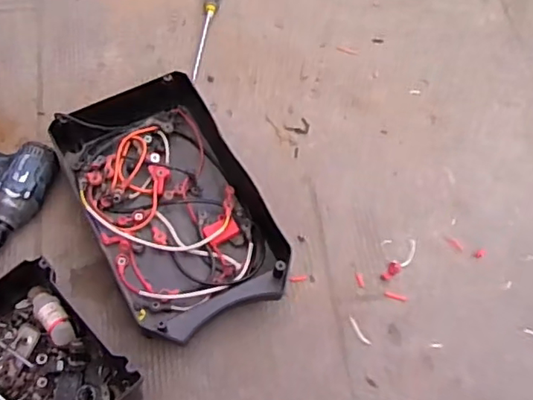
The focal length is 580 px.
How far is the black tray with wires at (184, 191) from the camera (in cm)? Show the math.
Endpoints: (122, 91), (225, 310)
Real span ≈ 32.7 cm
Span in the image = √((225 - 122)² + (310 - 91)²) = 242 px
Distance from the camera = focal length × real span / span in the image = 580 × 32.7 / 242 = 78.4 cm
